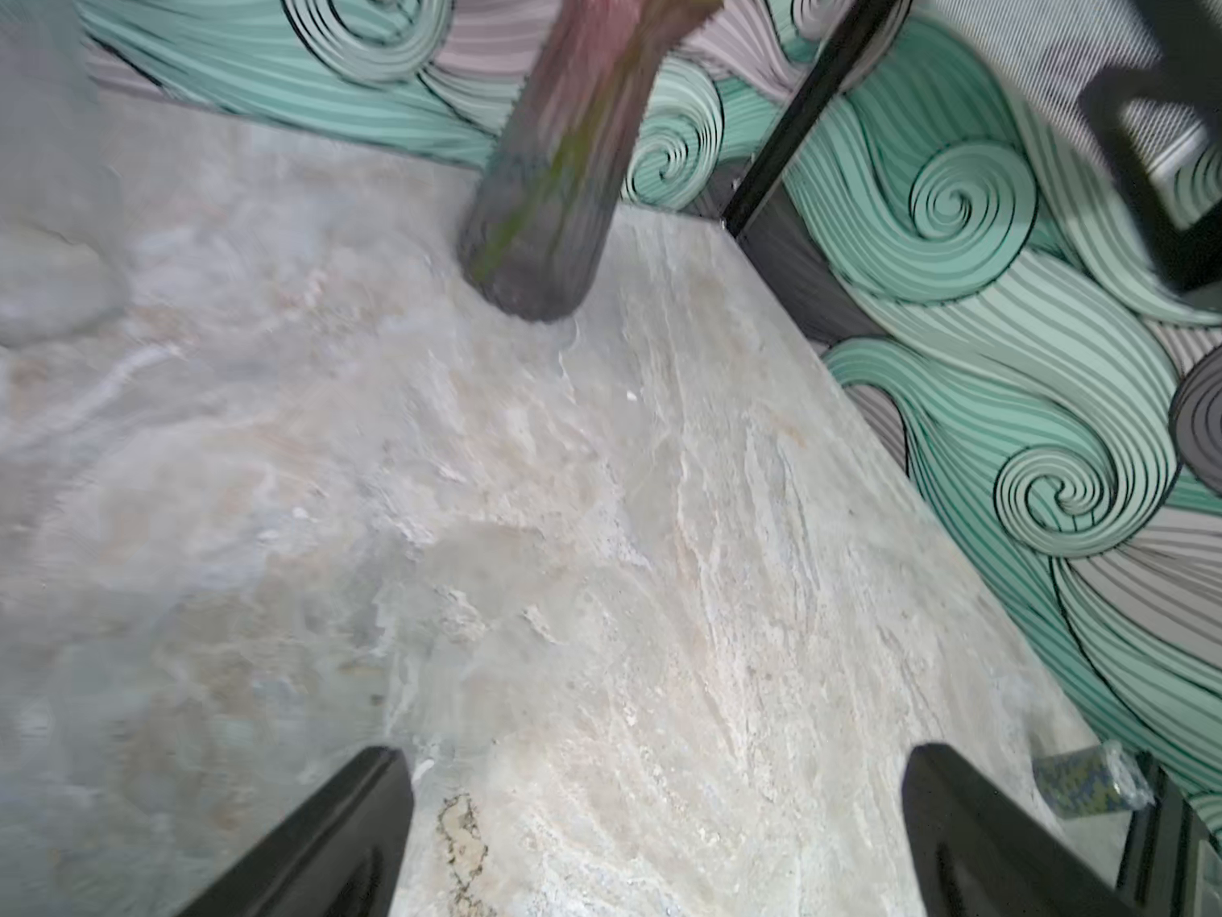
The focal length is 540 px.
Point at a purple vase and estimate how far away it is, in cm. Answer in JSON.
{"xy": [539, 218], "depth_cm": 36.7}
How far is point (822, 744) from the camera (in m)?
0.33
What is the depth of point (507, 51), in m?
0.46
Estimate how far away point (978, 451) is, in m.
0.60
